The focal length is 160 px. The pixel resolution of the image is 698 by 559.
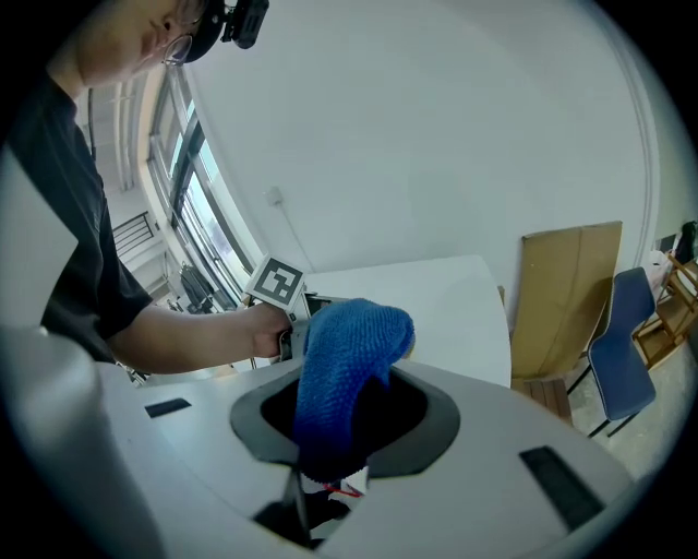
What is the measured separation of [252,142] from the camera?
0.67 m

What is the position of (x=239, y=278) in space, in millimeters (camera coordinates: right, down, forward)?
(-1632, 47, 2188)

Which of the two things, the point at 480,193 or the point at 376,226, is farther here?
the point at 376,226

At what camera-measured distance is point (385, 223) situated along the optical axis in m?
0.68

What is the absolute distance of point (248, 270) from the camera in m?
1.82

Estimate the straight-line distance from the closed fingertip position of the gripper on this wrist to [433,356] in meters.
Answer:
0.24

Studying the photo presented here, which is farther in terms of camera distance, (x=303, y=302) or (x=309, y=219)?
(x=309, y=219)

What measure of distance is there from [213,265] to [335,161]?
9.604ft

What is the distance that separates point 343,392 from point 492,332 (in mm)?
329

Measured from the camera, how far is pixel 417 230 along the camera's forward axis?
640 mm

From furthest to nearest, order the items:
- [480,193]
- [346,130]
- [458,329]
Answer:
[346,130], [480,193], [458,329]

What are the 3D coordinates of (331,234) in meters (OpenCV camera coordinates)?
(-0.092, -0.209, 0.812)

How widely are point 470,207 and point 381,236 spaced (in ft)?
1.25

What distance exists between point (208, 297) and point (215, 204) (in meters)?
2.15

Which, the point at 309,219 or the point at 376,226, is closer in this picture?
the point at 376,226

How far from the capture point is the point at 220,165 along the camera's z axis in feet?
2.64

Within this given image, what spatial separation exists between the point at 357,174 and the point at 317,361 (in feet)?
2.31

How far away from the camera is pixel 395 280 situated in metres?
0.54

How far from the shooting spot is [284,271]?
0.706 feet

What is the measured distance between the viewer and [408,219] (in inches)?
24.80

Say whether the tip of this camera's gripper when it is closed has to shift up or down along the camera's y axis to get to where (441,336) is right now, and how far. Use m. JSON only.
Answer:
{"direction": "down", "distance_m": 0.068}

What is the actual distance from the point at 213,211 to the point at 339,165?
5.771ft

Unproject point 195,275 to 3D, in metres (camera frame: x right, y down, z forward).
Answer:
(-2.892, -0.003, 2.447)

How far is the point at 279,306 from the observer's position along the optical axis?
199 mm

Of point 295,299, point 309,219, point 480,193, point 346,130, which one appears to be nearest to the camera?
point 295,299

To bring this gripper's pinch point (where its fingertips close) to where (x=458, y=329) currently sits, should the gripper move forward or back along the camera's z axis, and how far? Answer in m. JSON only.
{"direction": "forward", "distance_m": 0.179}

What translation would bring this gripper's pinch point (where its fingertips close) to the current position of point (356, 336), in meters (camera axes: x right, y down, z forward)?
(0.010, -0.028, -0.041)
